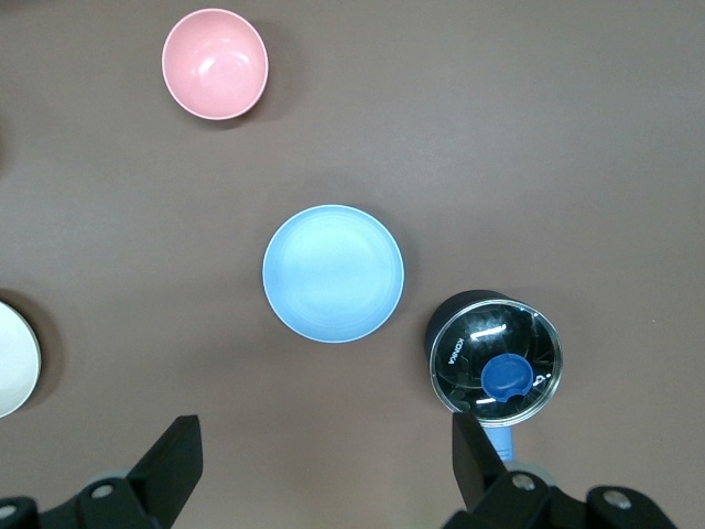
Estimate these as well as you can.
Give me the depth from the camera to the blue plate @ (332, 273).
About 61.9 centimetres
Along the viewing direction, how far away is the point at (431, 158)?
About 59.7 centimetres
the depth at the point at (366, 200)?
About 60.9 centimetres
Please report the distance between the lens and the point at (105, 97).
About 60.0 centimetres
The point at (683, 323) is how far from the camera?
About 61.4 centimetres
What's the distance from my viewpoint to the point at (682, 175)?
About 58.7 centimetres
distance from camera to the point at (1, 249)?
About 63.0 centimetres
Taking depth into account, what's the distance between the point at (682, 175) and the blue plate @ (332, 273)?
About 50.8 centimetres
